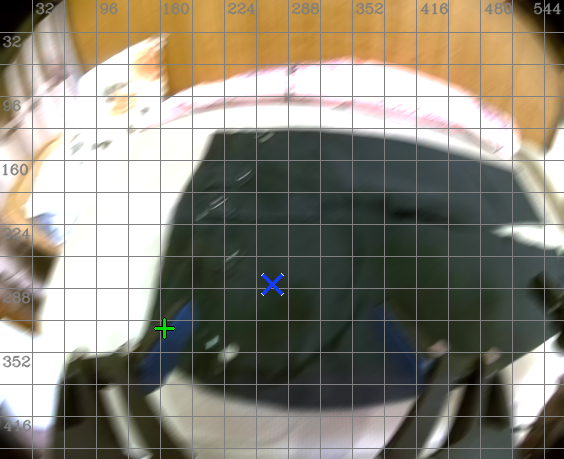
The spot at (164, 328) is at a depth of 79 millimetres.
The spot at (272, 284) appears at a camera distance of 198 millimetres.
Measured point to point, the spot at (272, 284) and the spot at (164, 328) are 127 millimetres apart.
